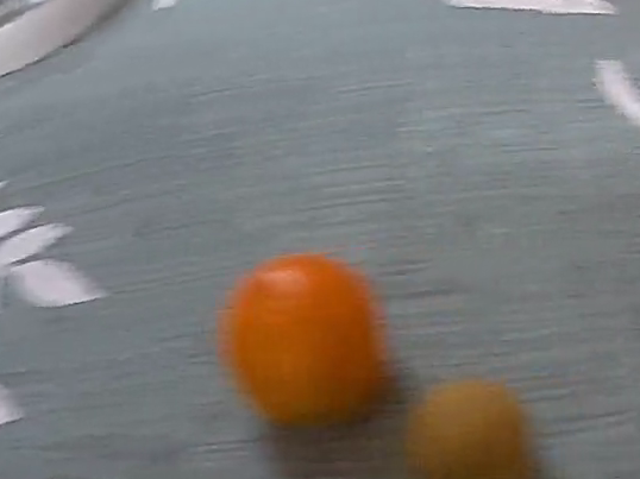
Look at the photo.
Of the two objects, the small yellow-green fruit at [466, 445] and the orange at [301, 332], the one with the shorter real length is the small yellow-green fruit.
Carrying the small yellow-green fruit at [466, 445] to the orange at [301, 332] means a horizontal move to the left in the frame.
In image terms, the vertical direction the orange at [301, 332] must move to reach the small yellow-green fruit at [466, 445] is down.
